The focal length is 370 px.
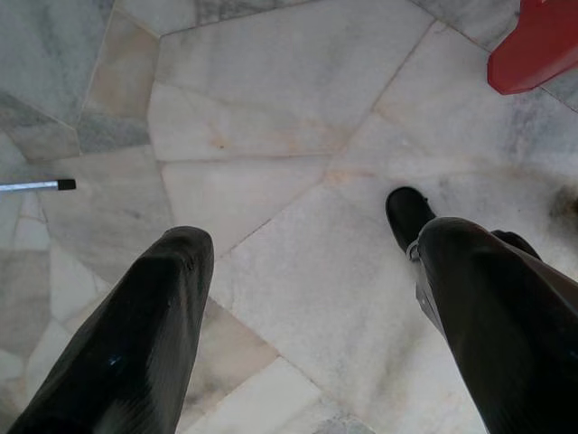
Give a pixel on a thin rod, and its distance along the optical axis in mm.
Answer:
[36,184], 738 mm

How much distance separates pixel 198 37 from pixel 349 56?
272 millimetres

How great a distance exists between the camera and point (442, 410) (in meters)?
0.649

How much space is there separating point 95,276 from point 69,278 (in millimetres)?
69

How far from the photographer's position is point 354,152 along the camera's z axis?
622 millimetres

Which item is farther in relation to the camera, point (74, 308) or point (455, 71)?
point (74, 308)

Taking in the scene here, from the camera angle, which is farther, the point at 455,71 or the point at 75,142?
the point at 75,142

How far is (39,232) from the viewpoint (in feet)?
2.609

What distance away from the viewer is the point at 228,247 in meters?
0.692

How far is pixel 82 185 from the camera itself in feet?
2.451

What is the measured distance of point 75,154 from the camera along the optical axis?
2.425ft

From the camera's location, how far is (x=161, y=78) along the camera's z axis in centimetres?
67.2

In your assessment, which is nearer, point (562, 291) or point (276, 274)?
point (562, 291)

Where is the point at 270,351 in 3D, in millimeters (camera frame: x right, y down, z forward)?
(-45, 256, 702)

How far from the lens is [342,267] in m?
0.651

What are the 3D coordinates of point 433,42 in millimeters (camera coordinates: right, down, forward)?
(223, -279, 579)

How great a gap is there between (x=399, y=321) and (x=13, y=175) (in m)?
0.853

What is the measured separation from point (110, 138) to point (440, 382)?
30.08 inches
